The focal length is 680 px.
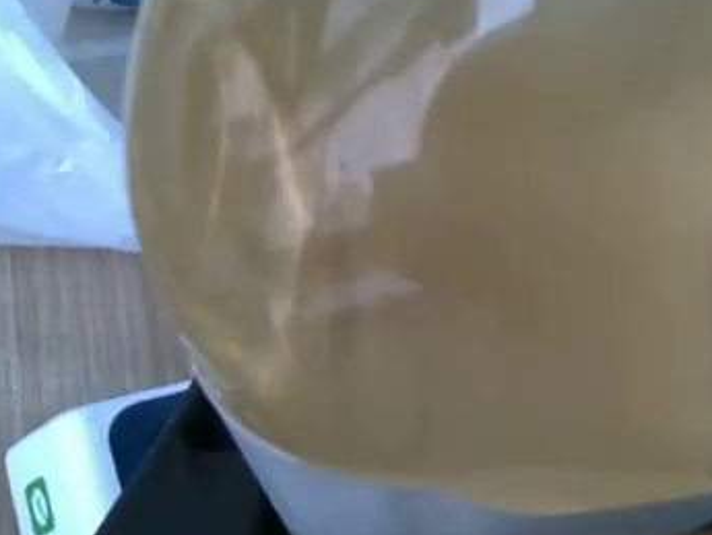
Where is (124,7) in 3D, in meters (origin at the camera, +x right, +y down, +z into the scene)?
(-0.120, -0.137, 0.371)

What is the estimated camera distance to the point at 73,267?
1.014ft

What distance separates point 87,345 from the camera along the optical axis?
29.9 centimetres

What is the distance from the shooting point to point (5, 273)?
0.959 ft

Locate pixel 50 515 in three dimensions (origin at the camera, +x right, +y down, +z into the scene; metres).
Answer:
(-0.100, 0.082, 0.233)

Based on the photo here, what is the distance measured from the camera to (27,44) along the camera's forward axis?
22.7 cm

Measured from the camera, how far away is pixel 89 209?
26.3 centimetres

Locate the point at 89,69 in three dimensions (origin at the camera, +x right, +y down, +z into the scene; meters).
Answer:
(-0.130, -0.098, 0.350)

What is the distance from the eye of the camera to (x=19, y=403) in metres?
0.274

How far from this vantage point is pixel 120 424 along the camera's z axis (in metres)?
0.231

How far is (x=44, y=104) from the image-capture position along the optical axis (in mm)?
234

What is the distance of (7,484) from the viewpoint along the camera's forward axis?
0.260m
